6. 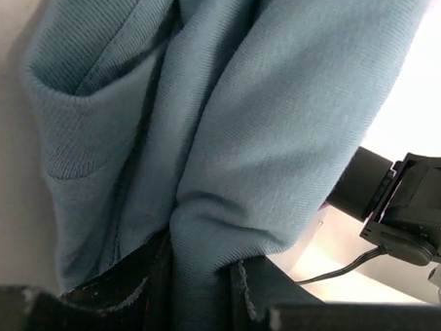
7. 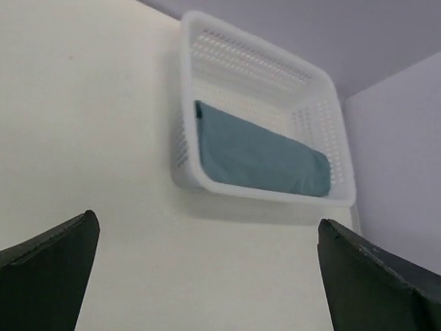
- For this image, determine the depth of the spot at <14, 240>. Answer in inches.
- 15.9 in.
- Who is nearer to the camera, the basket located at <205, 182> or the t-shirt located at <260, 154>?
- The basket.
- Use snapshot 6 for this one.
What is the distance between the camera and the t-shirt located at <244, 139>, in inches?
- 4.2 in.
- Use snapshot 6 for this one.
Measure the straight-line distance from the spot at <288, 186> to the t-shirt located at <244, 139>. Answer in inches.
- 0.7 in.
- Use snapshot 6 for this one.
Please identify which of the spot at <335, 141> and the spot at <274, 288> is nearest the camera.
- The spot at <274, 288>.
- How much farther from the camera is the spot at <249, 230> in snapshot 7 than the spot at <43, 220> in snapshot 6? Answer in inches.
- 20.7 in.
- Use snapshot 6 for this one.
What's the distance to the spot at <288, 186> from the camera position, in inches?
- 4.2 in.
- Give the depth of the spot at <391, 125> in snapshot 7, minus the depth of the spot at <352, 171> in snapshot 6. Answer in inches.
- 20.4 in.
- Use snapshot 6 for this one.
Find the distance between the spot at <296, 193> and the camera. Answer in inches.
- 4.2 in.
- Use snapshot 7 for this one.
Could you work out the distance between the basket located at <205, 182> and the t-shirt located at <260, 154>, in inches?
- 5.8 in.
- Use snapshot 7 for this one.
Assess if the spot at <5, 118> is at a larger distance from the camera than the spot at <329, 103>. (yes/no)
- No.
